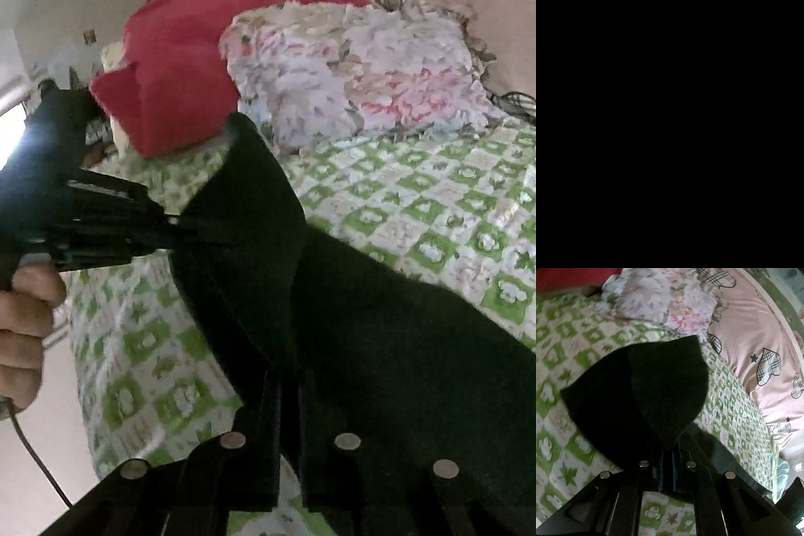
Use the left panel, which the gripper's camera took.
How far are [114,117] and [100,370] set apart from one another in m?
0.406

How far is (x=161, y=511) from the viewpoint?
0.058 m

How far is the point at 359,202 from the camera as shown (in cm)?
32.7

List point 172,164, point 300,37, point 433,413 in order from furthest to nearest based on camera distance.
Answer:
point 172,164, point 300,37, point 433,413

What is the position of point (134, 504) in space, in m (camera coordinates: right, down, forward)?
(-0.031, 0.052, 0.052)

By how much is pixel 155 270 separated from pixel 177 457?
203 mm

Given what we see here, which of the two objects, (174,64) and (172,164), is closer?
(174,64)

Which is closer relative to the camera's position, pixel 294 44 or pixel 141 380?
pixel 141 380

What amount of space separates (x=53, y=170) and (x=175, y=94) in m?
0.420

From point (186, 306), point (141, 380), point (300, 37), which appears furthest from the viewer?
point (300, 37)

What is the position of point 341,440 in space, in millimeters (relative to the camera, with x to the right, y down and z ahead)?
(19, 46, 75)

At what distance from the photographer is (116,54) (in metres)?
0.505

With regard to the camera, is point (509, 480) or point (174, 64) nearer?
point (509, 480)

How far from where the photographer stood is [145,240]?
0.160 m

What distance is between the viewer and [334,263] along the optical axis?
22.8 centimetres

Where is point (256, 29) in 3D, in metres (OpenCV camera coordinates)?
(-0.024, -0.386, 0.407)

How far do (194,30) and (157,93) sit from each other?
0.144 metres

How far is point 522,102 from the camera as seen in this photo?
0.331m

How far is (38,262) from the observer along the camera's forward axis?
0.504ft

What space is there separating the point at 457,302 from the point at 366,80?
367 mm

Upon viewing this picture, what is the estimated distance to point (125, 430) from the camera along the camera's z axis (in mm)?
191

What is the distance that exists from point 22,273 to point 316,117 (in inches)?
16.54

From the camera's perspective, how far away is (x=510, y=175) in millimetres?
281
